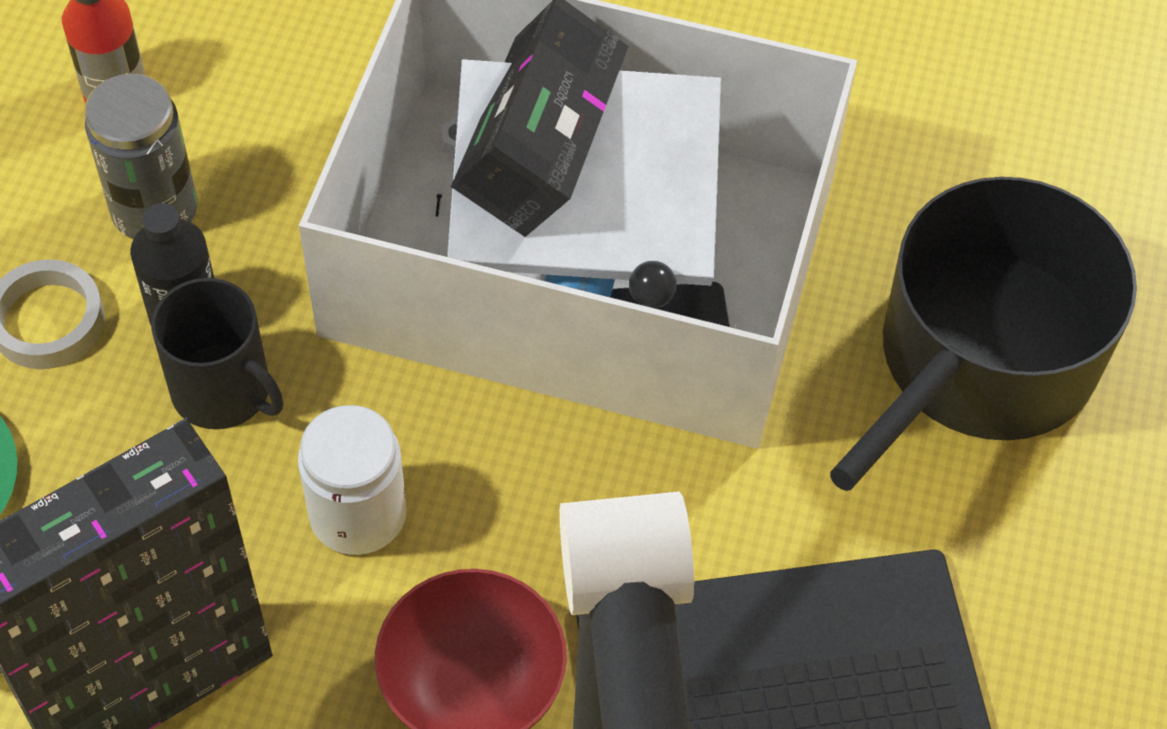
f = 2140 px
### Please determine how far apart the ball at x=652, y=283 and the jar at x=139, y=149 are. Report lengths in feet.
Approximately 1.5 feet.

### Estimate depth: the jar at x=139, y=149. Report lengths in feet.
The depth is 6.0 feet.

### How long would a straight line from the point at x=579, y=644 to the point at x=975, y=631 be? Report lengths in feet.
Approximately 2.4 feet.

